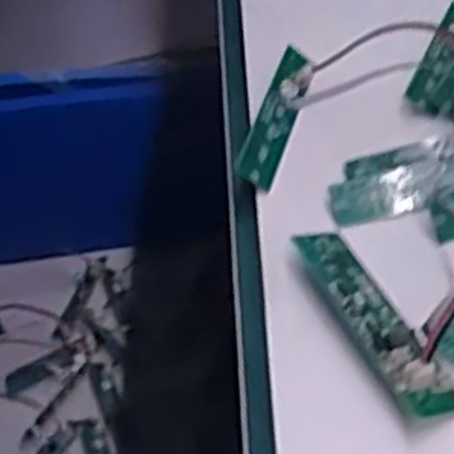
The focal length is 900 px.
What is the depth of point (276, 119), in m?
0.386
